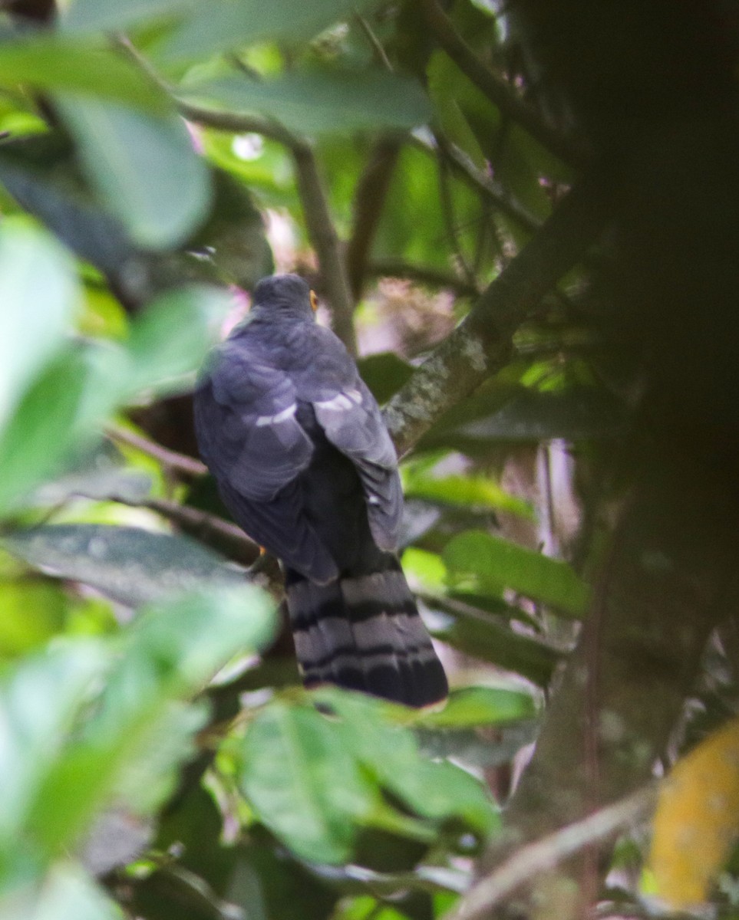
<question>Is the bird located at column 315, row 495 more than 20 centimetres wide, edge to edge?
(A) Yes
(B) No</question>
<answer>B</answer>
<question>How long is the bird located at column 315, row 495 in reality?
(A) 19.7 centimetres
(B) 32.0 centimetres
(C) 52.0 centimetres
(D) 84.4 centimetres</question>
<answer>B</answer>
